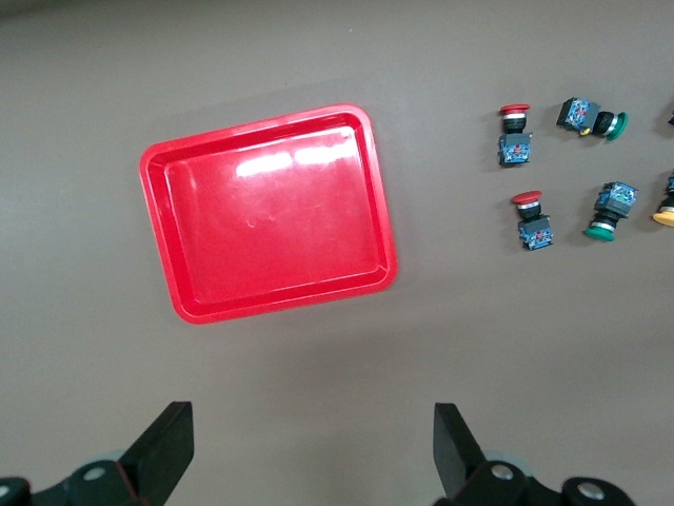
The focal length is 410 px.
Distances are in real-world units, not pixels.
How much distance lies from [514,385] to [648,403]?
20.7cm

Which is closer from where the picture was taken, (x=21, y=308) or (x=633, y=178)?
(x=633, y=178)

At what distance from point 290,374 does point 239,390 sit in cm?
8.5

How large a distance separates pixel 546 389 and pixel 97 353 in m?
0.704

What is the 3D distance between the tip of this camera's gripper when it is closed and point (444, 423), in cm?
5.5

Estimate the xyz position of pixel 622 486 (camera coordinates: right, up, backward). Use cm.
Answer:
(44.7, -36.2, -64.1)

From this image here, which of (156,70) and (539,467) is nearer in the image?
(156,70)

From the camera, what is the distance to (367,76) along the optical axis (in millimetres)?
572

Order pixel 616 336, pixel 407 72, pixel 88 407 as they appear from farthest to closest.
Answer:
pixel 88 407
pixel 616 336
pixel 407 72

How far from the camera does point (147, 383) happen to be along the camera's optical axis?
0.646m

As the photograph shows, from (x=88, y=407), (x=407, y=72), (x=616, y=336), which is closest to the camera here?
(x=407, y=72)

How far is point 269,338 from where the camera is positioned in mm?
629

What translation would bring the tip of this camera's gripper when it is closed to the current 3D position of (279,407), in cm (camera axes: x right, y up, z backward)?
(-8.5, -17.4, -47.9)

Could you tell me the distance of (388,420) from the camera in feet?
2.100

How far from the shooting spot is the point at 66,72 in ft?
1.921

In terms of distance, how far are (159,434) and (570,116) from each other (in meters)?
0.612

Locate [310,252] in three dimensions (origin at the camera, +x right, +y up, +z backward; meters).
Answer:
(-0.044, 0.008, -0.605)

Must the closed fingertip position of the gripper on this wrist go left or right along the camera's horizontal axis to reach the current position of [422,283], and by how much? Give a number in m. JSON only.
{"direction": "right", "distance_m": 0.133}

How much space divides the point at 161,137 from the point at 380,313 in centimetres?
41.4

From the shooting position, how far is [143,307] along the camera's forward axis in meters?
0.629

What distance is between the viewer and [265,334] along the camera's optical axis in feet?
2.060

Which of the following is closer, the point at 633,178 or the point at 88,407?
the point at 633,178

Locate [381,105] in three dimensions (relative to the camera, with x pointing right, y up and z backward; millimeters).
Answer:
(59, 214, -576)

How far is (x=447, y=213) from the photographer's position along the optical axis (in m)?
0.594

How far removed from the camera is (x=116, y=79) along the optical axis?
0.585 m

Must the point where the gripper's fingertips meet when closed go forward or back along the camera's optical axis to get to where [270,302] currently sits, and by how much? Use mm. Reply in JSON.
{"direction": "forward", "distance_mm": 433}

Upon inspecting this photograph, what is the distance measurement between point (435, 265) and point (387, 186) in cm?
13.7
